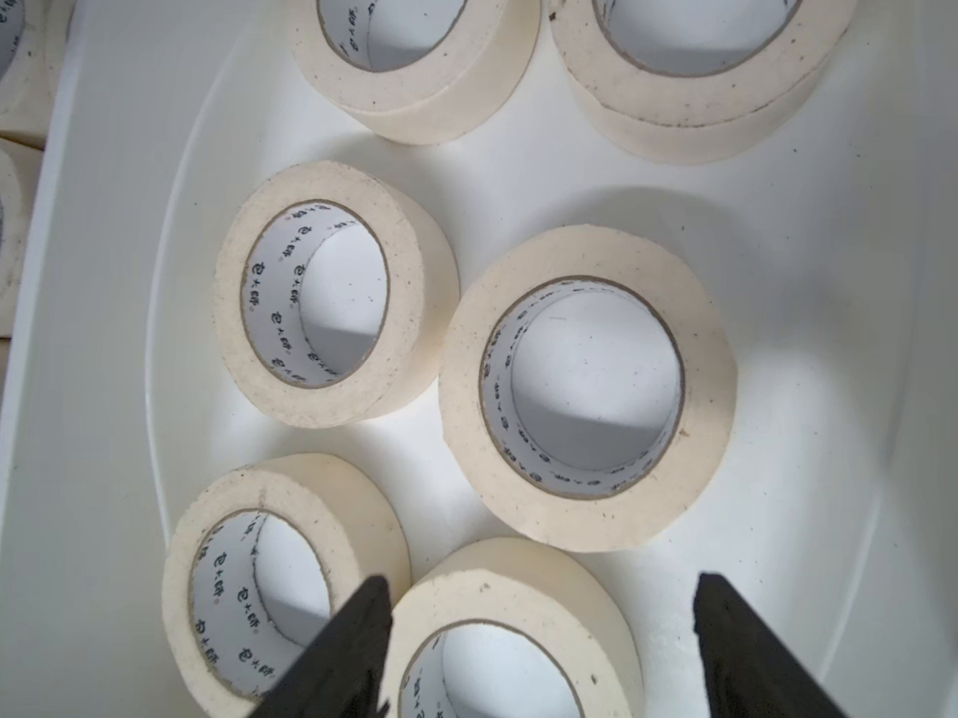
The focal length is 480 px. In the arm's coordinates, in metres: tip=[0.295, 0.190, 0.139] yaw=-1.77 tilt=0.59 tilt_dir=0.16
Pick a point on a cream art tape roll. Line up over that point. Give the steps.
Cream art tape roll: pixel (264, 613)
Where the gripper would land: (605, 496)
Offset right in the image: about -0.188 m
Offset up in the image: about -0.078 m
Image right, in the arm's axes = (cos(yaw), sin(yaw)) = (cos(-1.77), sin(-1.77)) = (-0.198, -0.980)
Image up, in the arm's axes = (-sin(yaw), cos(yaw)) = (0.980, -0.198)
Move = offset right * image right + offset up * image up = -0.188 * (-0.198, -0.980) + (-0.078) * (0.980, -0.198) = (-0.039, 0.200) m
Target = tip + move = (0.295, 0.190) + (-0.039, 0.200) = (0.256, 0.390) m
Distance to move = sqrt((-0.039)^2 + 0.200^2) = 0.204 m
Lined up before moving (within 0.02 m)? 0.204 >= 0.02, so no
